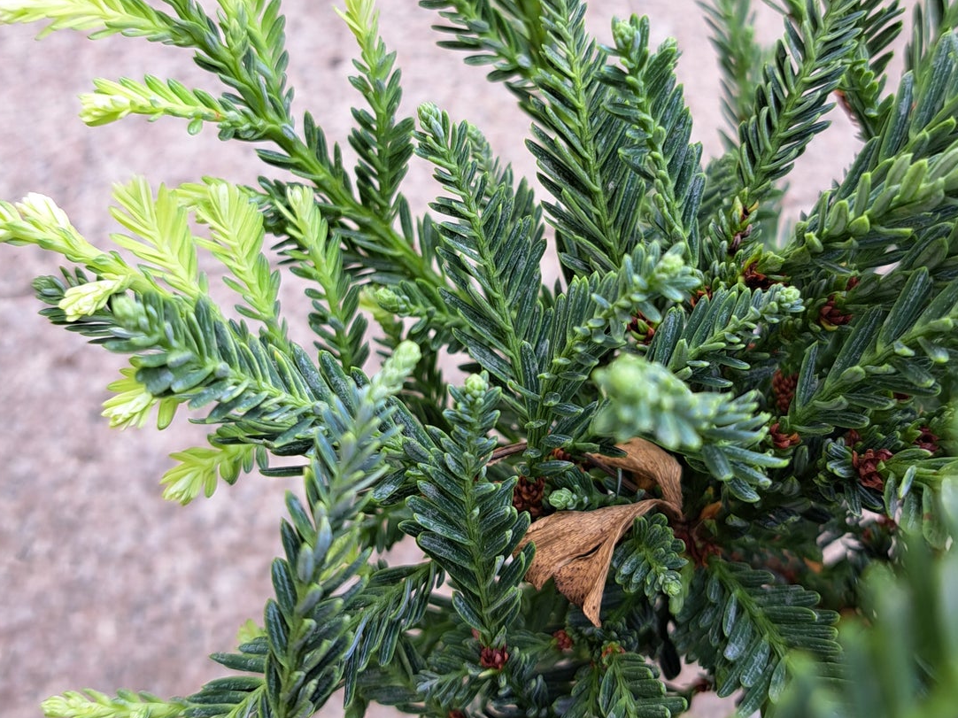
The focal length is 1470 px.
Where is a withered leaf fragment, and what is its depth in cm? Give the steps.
Location: (580, 551)
Edge pixels: (544, 586), (640, 499)
Apparent size = sqrt((640 - 544)**2 + (586 - 499)**2) = 130 px
Actual size ~ 2.5 cm
Depth = focal length * actual size / apparent size = 1470 * 2.5 / 130 = 28.3 cm
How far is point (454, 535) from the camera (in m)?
0.26
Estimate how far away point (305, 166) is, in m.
0.30
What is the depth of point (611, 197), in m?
0.29
